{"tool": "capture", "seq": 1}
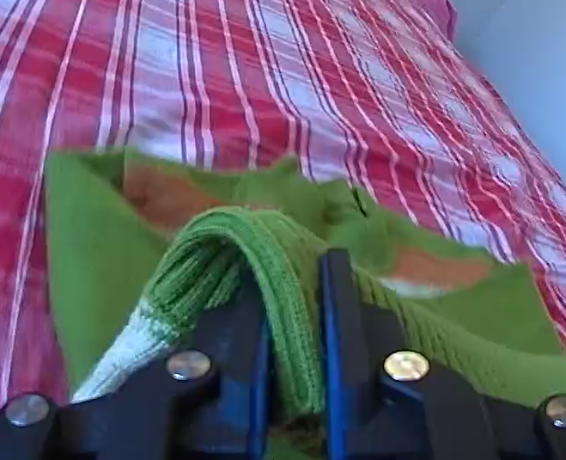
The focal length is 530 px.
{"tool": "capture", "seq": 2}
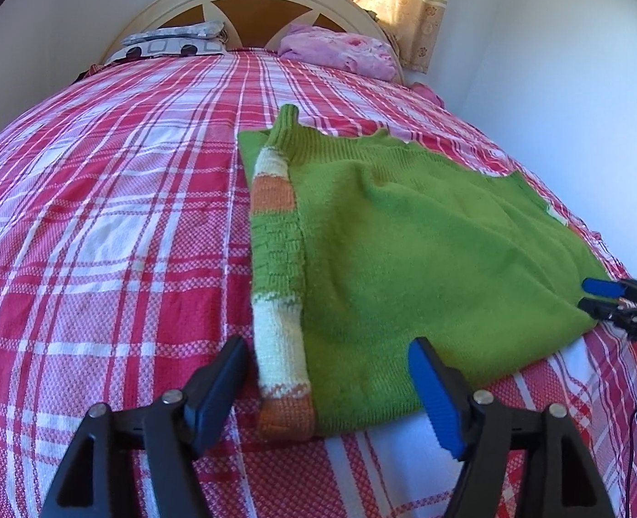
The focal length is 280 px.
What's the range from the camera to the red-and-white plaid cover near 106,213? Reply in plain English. The red-and-white plaid cover near 106,213 has a depth from the camera of 6.1 inches.
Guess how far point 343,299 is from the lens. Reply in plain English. The scene depth at point 343,299 is 5.0 inches.
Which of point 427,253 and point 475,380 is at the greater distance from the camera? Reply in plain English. Of point 427,253 and point 475,380, the one farther from the camera is point 427,253.
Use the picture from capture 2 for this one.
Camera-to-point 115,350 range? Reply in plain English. Along the camera's viewing axis, point 115,350 is 3.8 inches out.
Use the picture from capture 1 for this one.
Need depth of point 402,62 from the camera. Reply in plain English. Seen from the camera, point 402,62 lies at a depth of 31.9 inches.
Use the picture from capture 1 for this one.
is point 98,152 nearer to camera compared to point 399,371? No
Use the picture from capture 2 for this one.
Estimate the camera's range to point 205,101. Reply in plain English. Point 205,101 sits 13.7 inches from the camera.
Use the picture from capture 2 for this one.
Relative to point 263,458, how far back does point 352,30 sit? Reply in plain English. Point 352,30 sits deeper in the scene than point 263,458, by 44.8 inches.
